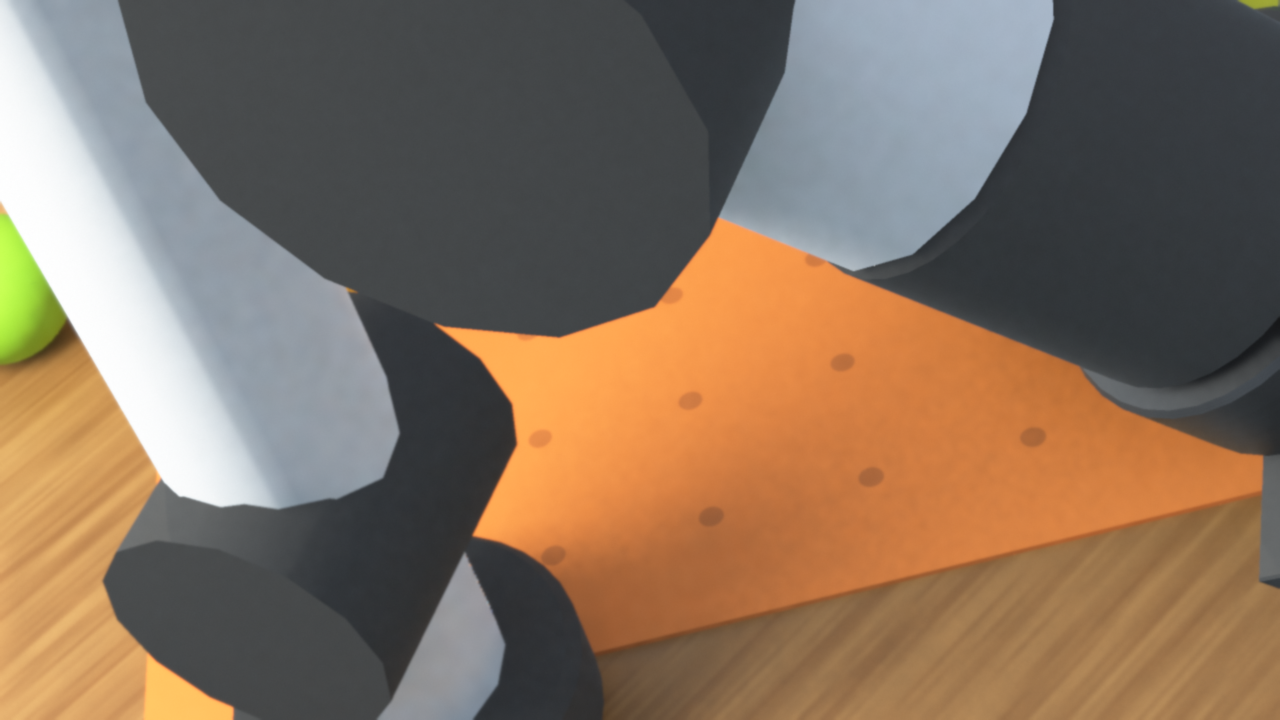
Between the surface at 454,34 and the surface at 53,185, the distance is 0.255 metres.
The distance from the camera to the surface at 53,185 is 0.522 metres.
A straight line from the surface at 320,521 to the surface at 1199,22 would be 0.310 metres long.
The distance from the camera to the surface at 454,34 is 0.292 metres.
As the crow flies, the surface at 495,510 to the surface at 978,579 is 0.169 metres.
As far as I can tell, the surface at 978,579 is 0.723 metres from the camera.
The camera is separated from the surface at 480,533 by 0.783 metres.
Of the surface at 495,510 and the surface at 1199,22, the one in front from the camera's view is the surface at 1199,22.
